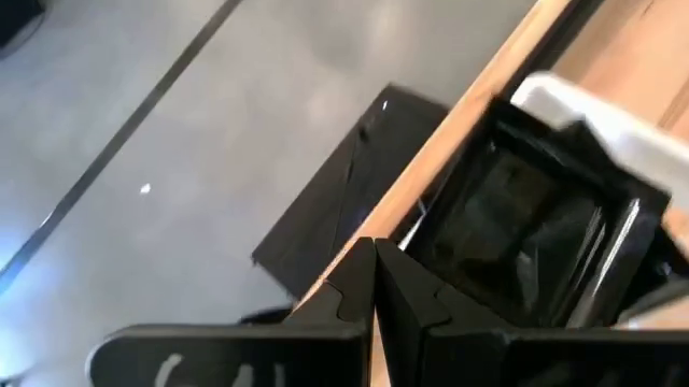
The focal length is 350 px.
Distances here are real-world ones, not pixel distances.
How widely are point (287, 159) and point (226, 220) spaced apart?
311 mm

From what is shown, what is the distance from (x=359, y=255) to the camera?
0.090 meters

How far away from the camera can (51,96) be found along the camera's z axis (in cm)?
161.0

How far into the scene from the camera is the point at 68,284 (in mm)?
1360

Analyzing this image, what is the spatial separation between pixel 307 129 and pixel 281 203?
0.281 m

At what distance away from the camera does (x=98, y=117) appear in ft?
4.944

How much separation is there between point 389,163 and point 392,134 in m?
0.057

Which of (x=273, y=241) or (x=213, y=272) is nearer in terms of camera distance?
(x=273, y=241)

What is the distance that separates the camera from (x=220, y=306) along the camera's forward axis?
118.5 centimetres

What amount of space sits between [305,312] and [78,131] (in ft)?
6.228

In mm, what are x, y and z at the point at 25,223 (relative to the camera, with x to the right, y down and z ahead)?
(-1383, 111, 1484)

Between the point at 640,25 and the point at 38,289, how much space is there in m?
1.922

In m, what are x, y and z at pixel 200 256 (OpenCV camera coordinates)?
(-0.522, 0.212, 1.243)

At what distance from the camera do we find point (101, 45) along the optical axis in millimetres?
1601

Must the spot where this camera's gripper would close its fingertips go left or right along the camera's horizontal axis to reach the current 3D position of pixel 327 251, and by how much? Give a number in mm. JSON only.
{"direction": "left", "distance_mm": 46}

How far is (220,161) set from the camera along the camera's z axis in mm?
1306

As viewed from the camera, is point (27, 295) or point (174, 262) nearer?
point (174, 262)

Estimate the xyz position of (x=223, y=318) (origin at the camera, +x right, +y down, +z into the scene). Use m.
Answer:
(-0.418, 0.412, 1.175)

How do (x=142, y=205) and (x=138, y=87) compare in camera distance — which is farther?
(x=138, y=87)

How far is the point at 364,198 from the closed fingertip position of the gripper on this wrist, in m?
0.538

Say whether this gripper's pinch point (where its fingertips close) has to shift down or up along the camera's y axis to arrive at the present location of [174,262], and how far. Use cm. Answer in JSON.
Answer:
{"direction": "down", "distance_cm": 22.0}

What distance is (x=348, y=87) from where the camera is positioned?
1251 mm

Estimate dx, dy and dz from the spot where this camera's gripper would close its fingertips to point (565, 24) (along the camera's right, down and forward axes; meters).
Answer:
(0.166, -0.159, 0.169)

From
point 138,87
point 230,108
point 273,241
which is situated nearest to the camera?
point 273,241

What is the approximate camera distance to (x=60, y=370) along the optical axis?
50.74 inches

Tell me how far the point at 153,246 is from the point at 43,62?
118.1 cm

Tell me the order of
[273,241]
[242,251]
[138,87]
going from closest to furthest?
[273,241] < [242,251] < [138,87]
